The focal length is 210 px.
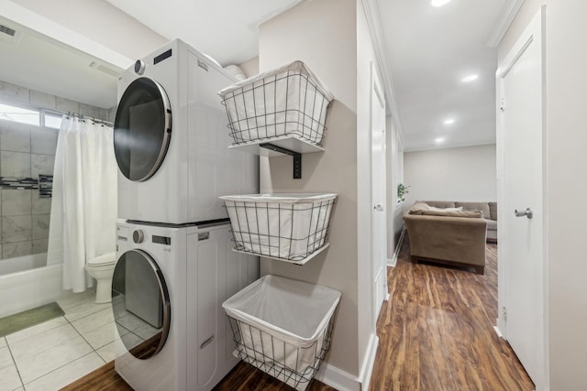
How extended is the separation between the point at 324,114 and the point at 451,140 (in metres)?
5.83

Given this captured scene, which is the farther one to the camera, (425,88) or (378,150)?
(425,88)

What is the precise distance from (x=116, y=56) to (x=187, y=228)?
140cm

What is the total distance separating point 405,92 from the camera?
2.74m

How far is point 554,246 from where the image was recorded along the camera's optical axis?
0.99 meters

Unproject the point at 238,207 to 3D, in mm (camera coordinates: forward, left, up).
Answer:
(1021, 267, -58)

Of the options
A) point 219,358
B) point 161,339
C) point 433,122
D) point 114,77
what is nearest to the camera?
point 161,339

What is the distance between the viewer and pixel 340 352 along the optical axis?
1184 millimetres

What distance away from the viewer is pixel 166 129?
97cm

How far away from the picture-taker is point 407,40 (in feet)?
5.76

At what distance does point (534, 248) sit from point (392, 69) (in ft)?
6.37

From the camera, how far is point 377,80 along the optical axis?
5.74 ft

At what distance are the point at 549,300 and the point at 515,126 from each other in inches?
42.6

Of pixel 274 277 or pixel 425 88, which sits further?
pixel 425 88

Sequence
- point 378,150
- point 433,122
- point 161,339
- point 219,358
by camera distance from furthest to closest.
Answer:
point 433,122 → point 378,150 → point 219,358 → point 161,339

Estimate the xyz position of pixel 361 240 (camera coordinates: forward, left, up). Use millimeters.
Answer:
(1236, -405, -267)

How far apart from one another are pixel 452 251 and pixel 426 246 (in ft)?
1.09

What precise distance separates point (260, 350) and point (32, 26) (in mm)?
2060

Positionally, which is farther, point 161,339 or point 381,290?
point 381,290

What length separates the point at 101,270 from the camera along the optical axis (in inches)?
82.5

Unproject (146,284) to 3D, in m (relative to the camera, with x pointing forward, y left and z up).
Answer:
(1.04, 0.73, -0.44)

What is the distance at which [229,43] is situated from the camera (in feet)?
5.70

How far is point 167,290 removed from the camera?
961mm
